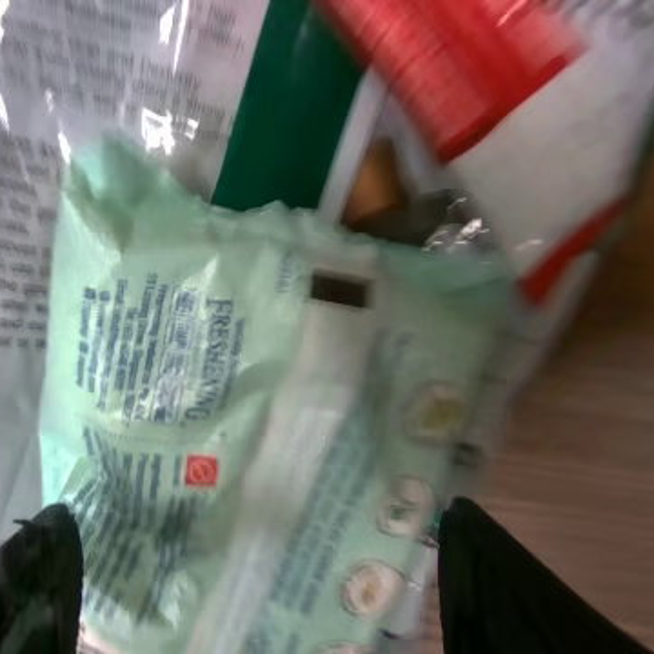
Question: 1 centimeter forward along the gripper axis — would that still leave it short of the white instruction-printed pack at x=227, y=80?
Answer: Yes

Question: How far to the side of the end effector does the white instruction-printed pack at x=227, y=80 lie?
Answer: Left 0.7 centimeters

Question: Say how far the tool tip is from the pale green wipes packet at x=271, y=342.
Answer: 3.2 centimeters

